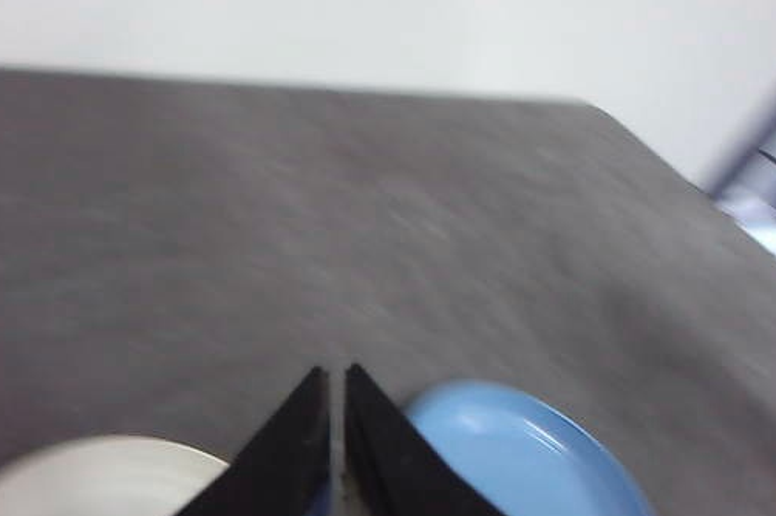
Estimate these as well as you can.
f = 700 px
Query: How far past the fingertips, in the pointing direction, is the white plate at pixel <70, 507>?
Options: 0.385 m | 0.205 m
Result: 0.205 m
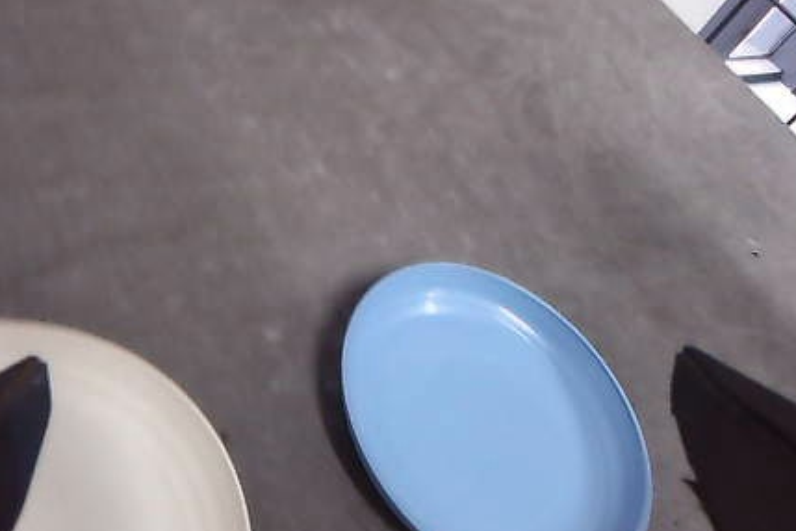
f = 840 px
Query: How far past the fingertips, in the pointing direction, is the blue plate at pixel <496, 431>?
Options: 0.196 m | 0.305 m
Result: 0.305 m
